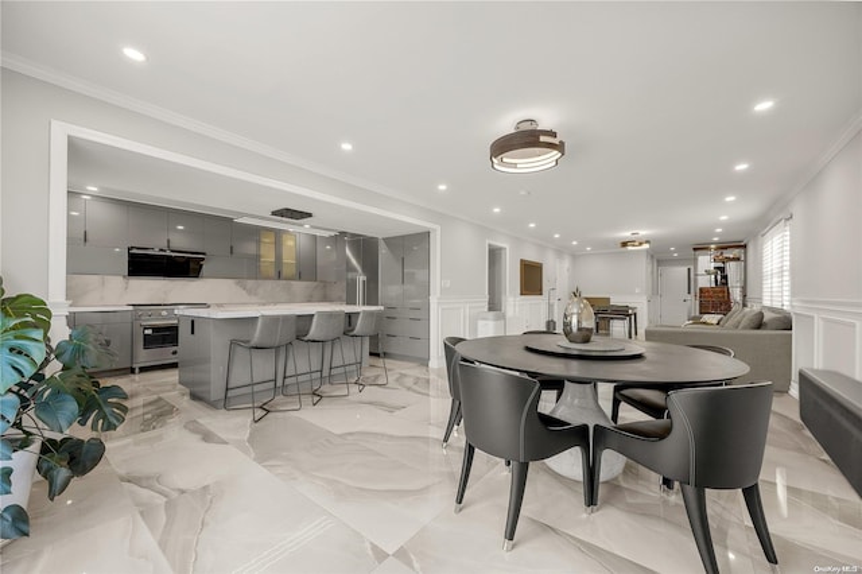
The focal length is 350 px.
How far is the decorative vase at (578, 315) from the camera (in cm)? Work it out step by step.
Opposite edges: (577, 287), (577, 343)
True size ≈ 38.3 cm
Apparent size = 343 − 287 = 56 px
Distance = focal length × true size ÷ apparent size = 350 × 38.3 ÷ 56 = 239.4 cm
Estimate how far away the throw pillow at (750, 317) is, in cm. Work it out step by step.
Opposite edges: (740, 319), (763, 319)
True size ≈ 27.4 cm
Apparent size = 763 − 740 = 23 px
Distance = focal length × true size ÷ apparent size = 350 × 27.4 ÷ 23 = 417.0 cm
